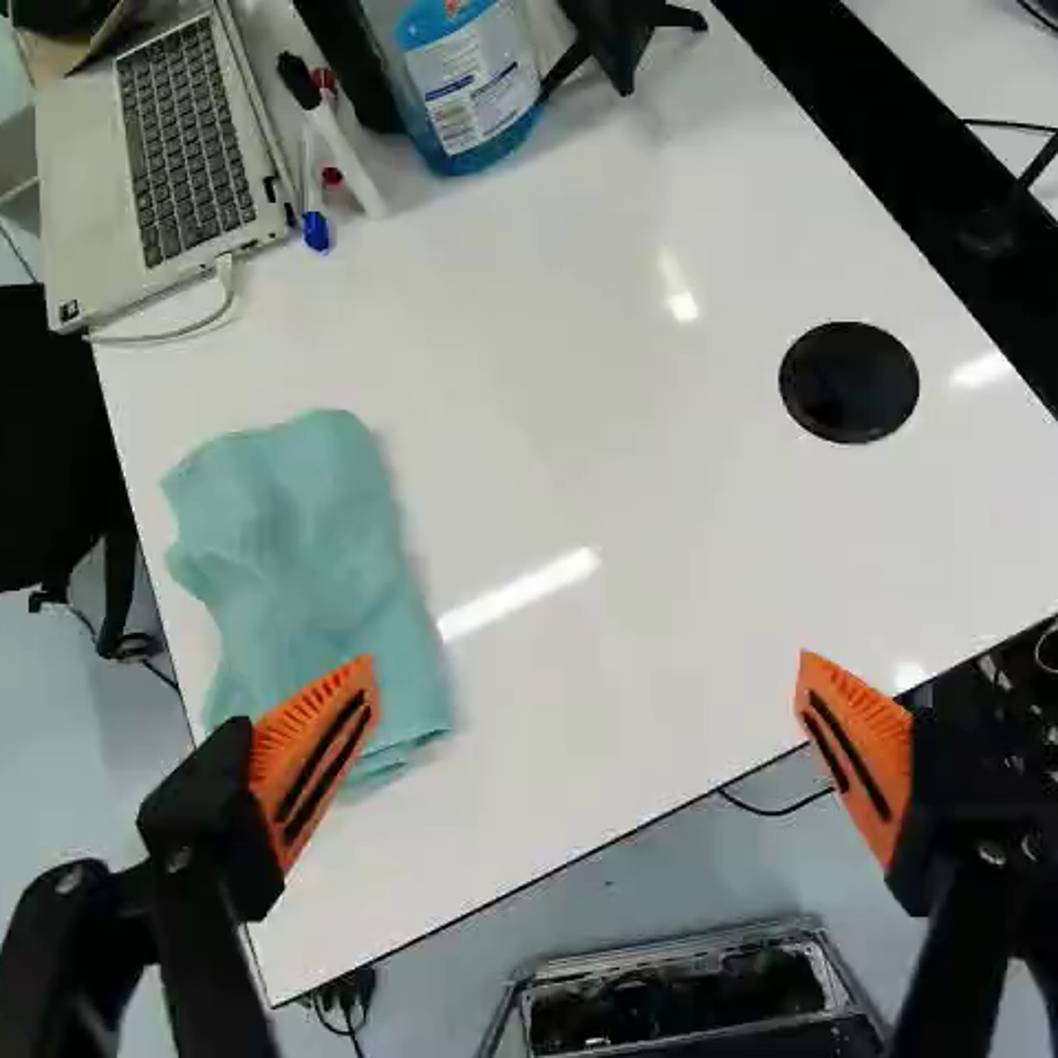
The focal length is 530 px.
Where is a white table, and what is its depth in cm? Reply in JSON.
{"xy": [589, 419], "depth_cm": 36.1}
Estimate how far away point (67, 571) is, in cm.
74.7
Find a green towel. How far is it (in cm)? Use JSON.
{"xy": [309, 578], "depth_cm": 32.1}
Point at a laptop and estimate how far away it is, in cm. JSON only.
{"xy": [181, 144], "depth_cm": 44.8}
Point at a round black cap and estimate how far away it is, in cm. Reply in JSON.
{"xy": [849, 382], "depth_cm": 34.5}
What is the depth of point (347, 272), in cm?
41.3
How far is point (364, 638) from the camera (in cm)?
32.3
